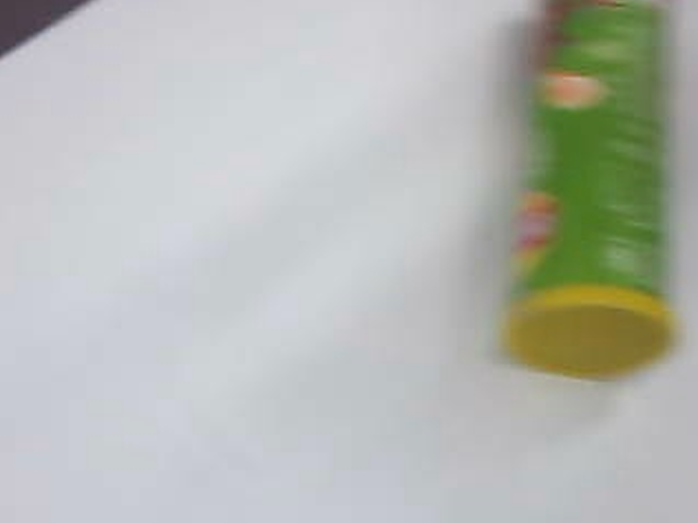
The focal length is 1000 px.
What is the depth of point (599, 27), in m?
0.44
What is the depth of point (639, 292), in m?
0.37
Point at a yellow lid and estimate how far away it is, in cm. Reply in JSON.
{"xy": [586, 332], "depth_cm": 38.8}
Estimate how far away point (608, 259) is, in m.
0.38
